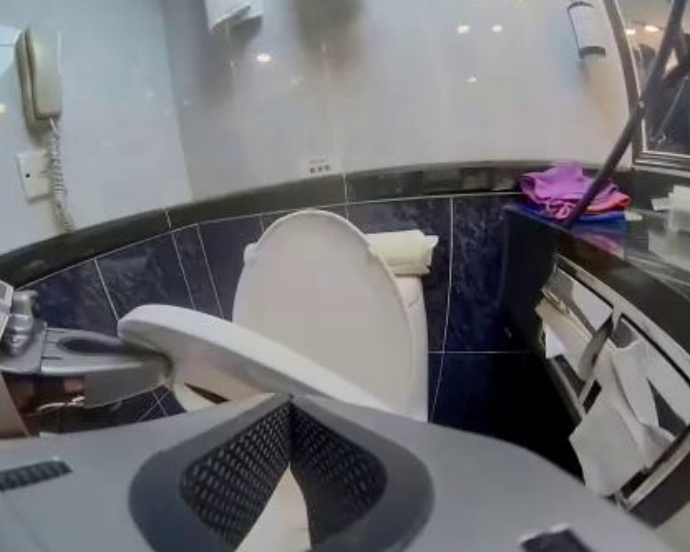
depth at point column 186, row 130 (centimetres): 55.8
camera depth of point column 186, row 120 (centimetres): 54.6
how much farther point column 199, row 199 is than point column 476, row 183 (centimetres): 13.1
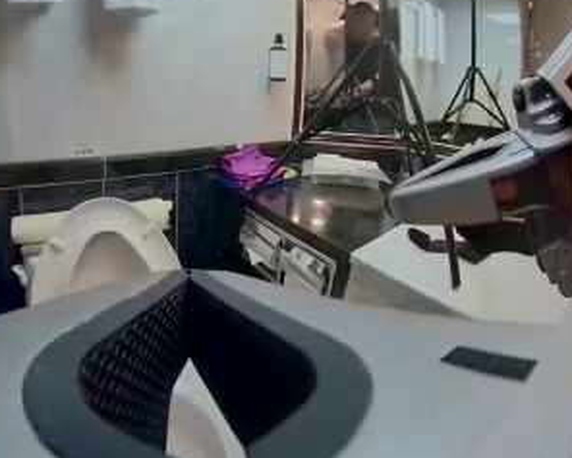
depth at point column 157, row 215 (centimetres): 77.2
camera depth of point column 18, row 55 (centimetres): 40.4
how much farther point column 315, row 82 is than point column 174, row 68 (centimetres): 38.5
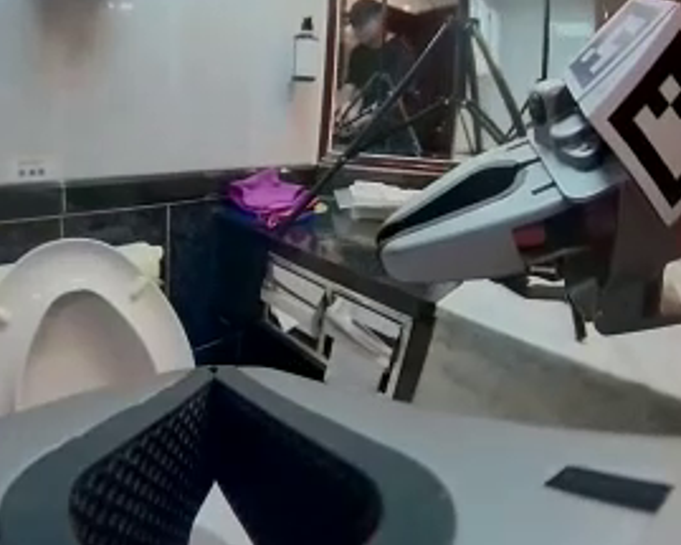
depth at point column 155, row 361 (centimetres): 58.7
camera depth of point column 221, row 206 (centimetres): 85.3
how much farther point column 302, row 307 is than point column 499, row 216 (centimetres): 55.2
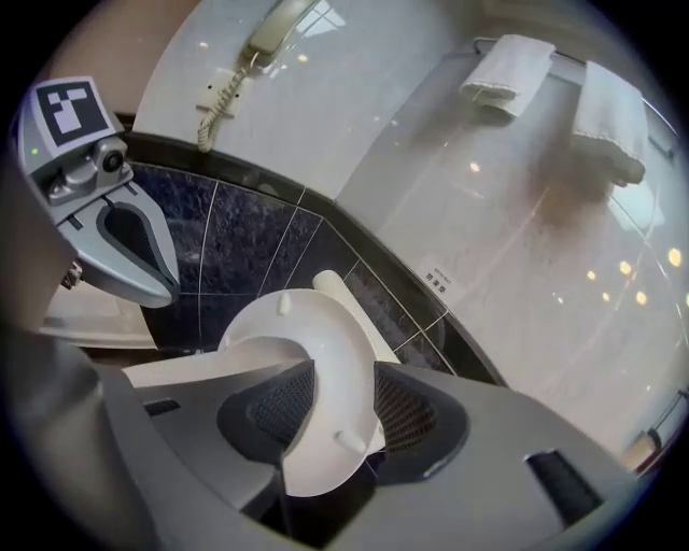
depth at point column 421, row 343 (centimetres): 30.7
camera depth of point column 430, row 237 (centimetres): 30.7
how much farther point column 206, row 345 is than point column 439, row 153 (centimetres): 39.2
